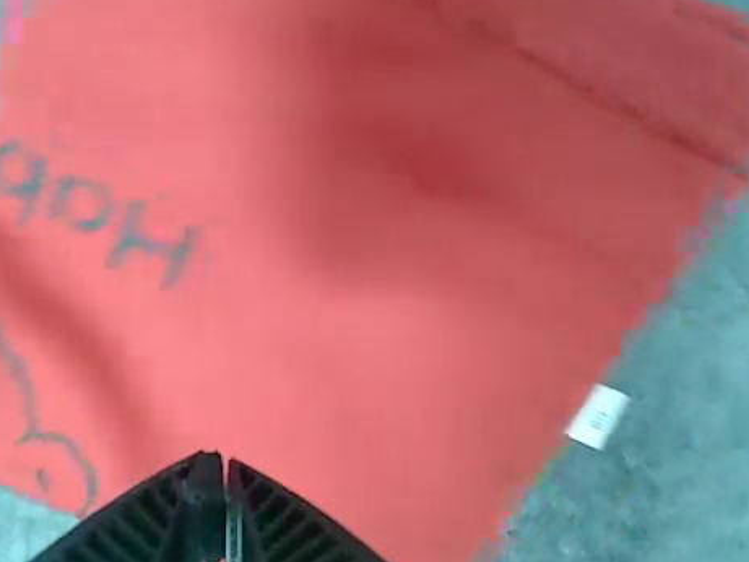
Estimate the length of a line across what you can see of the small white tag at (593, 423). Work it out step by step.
Physical span ≈ 1.7 cm
Edge pixels: (582, 444), (613, 388)
Apparent span = √((613 − 582)² + (444 − 388)²) = 64 px
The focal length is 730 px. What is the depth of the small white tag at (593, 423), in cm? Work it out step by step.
Distance from the camera = focal length × physical span ÷ apparent span = 730 × 1.7 ÷ 64 = 19.4 cm
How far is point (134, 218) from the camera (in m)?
0.181
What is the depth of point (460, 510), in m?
0.208
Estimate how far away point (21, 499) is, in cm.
21.2
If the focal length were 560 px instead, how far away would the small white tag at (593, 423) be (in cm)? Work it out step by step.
Distance from the camera = focal length × physical span ÷ apparent span = 560 × 1.7 ÷ 64 = 14.9 cm
